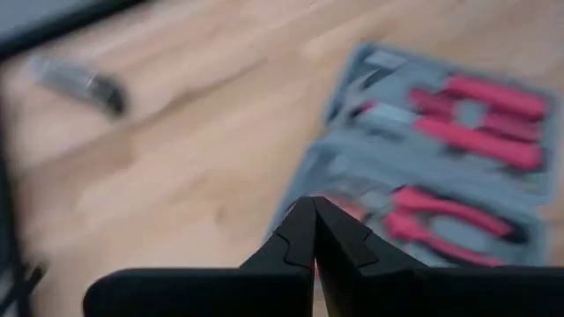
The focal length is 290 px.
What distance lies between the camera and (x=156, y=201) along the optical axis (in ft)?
0.92

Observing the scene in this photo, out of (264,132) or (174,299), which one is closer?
(174,299)

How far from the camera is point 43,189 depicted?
293 millimetres

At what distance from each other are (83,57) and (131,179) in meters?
0.20

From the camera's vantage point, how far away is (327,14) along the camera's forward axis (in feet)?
1.22

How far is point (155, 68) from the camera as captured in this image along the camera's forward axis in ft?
1.15

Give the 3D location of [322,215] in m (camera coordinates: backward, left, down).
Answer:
(-0.087, -0.011, 0.016)

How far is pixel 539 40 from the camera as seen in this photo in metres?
0.33

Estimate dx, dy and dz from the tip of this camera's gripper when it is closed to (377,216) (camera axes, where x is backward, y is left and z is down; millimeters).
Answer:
(-138, -71, 29)

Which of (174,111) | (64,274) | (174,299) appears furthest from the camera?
(174,111)

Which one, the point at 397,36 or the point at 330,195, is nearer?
the point at 330,195

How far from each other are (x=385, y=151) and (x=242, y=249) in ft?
0.52

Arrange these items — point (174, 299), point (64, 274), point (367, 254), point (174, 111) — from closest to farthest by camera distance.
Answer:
point (174, 299) → point (367, 254) → point (64, 274) → point (174, 111)

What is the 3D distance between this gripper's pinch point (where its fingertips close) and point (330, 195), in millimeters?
153

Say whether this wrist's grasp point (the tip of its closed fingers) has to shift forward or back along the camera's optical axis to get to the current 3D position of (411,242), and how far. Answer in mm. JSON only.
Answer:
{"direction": "forward", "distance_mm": 125}

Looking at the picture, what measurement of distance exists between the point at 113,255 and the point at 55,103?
210mm

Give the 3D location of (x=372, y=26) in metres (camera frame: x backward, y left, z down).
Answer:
(-0.357, -0.111, -0.169)

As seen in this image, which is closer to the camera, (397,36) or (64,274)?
(64,274)

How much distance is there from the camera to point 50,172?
0.989 feet

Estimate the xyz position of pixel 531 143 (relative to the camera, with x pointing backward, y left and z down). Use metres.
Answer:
(-0.262, -0.230, -0.016)

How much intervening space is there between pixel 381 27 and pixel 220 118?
0.23 m

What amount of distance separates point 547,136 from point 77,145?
48.1 cm

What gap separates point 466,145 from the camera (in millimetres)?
264

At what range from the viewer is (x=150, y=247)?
0.864 ft

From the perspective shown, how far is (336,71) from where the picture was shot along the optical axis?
33.1 centimetres

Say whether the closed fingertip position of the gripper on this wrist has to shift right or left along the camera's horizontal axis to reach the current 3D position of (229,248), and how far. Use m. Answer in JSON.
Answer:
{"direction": "left", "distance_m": 0.060}

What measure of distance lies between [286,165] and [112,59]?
0.27 m
